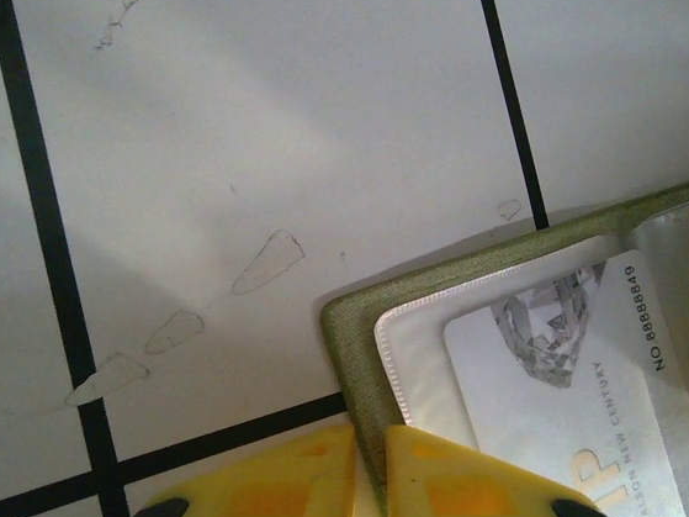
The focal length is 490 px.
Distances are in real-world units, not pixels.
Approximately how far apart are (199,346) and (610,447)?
0.090 metres

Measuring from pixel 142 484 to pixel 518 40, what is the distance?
0.124 meters

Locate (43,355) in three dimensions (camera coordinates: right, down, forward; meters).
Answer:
(-0.049, 0.016, 0.080)

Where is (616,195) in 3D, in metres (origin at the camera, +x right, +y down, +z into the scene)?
(0.070, -0.016, 0.122)

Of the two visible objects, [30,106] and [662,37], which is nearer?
[30,106]

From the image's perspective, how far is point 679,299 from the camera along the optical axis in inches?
4.54

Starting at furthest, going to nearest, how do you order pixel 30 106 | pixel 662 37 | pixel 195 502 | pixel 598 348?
pixel 662 37
pixel 598 348
pixel 30 106
pixel 195 502

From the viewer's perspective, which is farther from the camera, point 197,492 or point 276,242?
point 276,242

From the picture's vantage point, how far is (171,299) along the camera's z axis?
87 mm

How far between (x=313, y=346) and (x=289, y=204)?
0.028m

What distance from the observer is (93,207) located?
0.085 meters

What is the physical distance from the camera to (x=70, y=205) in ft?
0.275

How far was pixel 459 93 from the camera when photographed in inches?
4.36

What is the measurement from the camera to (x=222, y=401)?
0.087m

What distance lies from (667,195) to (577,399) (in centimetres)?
6.1

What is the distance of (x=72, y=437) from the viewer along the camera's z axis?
0.261 ft

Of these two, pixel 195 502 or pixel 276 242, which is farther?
pixel 276 242

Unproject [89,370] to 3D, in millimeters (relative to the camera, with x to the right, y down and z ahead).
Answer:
(-42, 19, 82)

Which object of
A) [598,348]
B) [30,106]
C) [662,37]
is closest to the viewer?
[30,106]

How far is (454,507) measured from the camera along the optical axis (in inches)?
2.78

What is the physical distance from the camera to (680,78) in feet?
0.443

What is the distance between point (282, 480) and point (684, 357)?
100 millimetres

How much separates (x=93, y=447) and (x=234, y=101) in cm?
6.6
